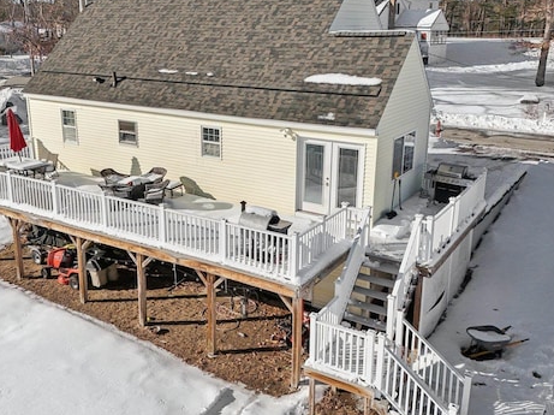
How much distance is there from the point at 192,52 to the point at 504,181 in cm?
1098

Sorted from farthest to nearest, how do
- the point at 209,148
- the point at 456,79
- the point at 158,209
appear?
1. the point at 456,79
2. the point at 209,148
3. the point at 158,209

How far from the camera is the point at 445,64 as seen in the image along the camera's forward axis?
47323mm

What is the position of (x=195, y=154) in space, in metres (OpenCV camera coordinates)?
(-2.12, -1.38, 14.18)

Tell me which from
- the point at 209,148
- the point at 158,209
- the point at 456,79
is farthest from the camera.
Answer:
the point at 456,79

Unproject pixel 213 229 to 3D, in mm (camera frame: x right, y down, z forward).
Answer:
(-1298, 435, 11194)

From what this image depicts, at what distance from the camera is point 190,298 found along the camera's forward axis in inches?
566

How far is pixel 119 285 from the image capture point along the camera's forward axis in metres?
15.0

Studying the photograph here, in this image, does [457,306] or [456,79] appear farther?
[456,79]

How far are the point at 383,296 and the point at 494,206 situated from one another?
24.8ft

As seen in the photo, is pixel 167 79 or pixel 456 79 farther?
pixel 456 79

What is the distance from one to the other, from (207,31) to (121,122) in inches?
139

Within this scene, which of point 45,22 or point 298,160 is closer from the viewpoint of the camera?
point 298,160

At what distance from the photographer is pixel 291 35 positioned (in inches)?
553

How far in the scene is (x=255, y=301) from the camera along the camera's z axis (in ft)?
46.4

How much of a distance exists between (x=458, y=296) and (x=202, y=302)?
633 centimetres

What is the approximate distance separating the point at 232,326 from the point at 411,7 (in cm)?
4431

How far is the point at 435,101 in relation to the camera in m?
33.5

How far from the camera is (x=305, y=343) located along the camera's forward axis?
12.1 m

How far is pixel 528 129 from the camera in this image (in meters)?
28.0

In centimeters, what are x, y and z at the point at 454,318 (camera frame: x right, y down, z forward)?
(403, 250, 1285)

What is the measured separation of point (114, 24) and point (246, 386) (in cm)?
1213

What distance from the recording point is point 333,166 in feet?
40.6
